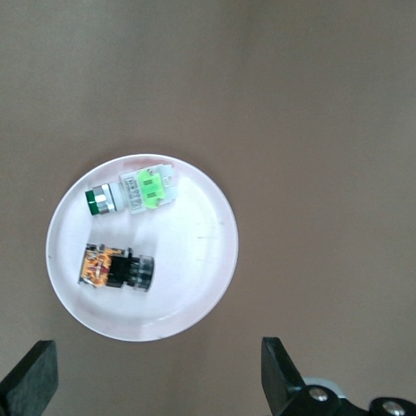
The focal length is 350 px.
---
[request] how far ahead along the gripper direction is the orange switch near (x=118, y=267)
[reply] Roughly 0.153 m
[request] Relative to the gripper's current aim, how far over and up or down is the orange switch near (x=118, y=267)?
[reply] Left: 0.048 m, up: 0.002 m
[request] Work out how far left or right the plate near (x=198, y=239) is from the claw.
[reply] Right: 0.026 m
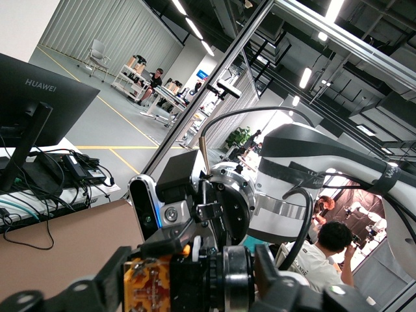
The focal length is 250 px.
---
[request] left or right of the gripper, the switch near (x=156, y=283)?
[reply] Left
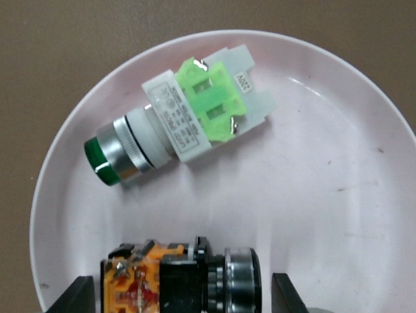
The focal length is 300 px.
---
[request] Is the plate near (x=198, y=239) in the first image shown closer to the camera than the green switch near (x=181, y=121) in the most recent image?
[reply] Nope
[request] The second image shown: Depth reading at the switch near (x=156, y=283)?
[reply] Roughly 0.125 m
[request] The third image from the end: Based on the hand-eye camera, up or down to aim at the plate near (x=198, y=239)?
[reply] Up
